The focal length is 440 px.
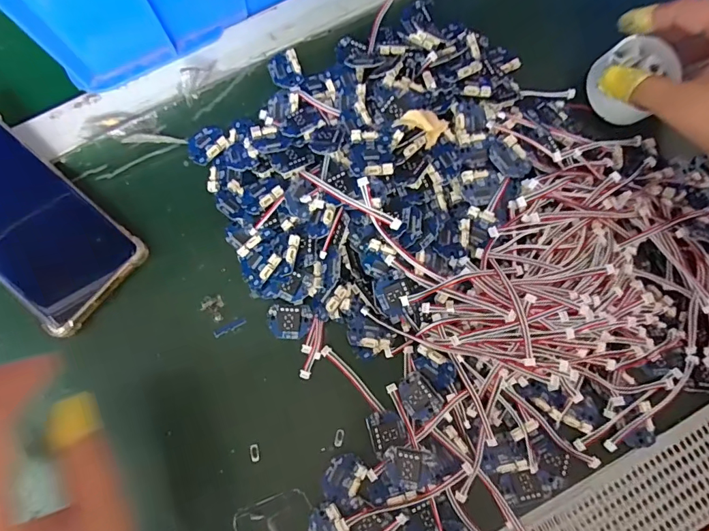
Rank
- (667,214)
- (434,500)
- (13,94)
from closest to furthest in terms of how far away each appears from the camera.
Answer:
(434,500) < (667,214) < (13,94)

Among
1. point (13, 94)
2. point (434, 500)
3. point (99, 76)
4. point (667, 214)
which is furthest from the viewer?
point (13, 94)

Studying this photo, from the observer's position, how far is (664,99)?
0.868ft

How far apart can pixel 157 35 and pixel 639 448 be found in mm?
435

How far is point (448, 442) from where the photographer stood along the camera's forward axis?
0.27 metres

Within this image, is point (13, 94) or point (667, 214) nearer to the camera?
point (667, 214)

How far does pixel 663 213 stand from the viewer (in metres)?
0.30

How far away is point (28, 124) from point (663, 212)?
0.45 metres

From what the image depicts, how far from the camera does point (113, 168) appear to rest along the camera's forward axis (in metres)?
0.32

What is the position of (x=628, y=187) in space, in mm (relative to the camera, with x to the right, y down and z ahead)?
(181, -52, 292)

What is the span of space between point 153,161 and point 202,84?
67 millimetres

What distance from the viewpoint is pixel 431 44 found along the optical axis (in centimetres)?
31.4

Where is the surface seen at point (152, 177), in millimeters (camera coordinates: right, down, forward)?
(-143, -63, 314)

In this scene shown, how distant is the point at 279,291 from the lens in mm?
291

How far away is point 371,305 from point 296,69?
183 millimetres

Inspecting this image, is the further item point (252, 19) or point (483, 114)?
point (252, 19)

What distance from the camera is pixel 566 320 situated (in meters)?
0.26

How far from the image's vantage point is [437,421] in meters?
0.27

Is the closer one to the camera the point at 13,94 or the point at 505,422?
the point at 505,422

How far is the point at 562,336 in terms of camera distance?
0.834ft

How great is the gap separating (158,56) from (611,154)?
33.6 cm

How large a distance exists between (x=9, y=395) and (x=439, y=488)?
22.0cm

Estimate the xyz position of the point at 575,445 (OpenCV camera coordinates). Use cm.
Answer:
(13.6, 11.1, 27.2)
